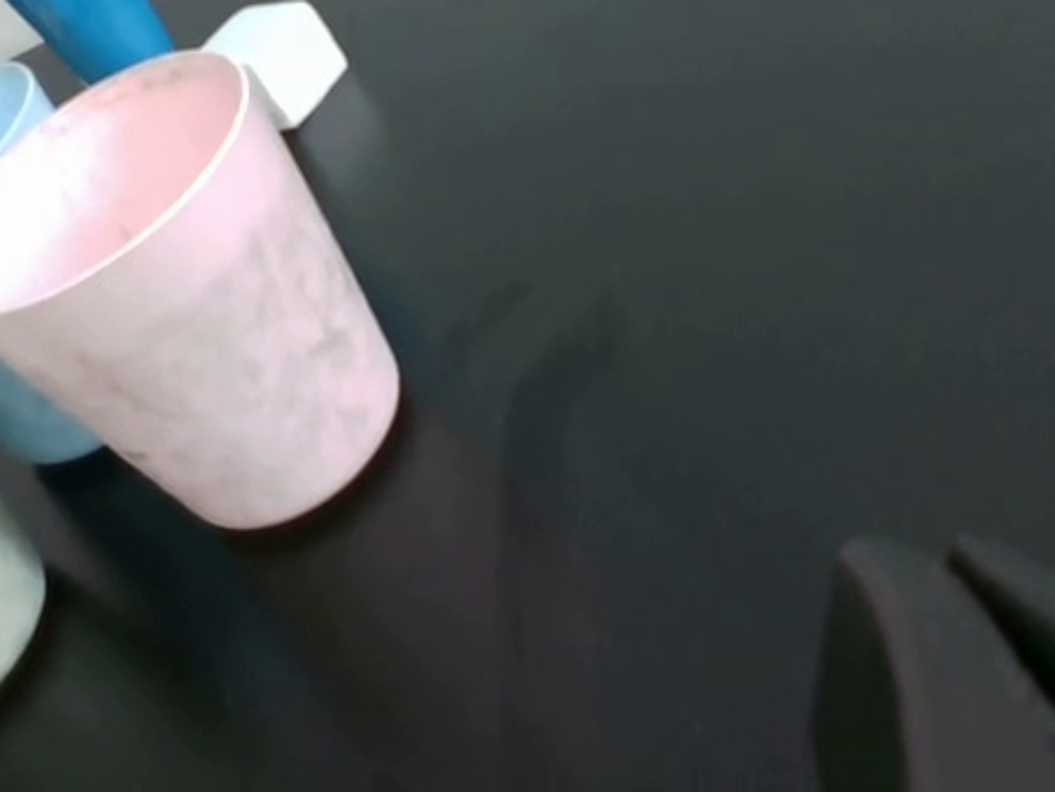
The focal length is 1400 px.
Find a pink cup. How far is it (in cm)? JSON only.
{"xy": [173, 294], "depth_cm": 22.3}
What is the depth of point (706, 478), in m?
0.223
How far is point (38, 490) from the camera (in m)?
0.312
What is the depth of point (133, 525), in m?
0.287
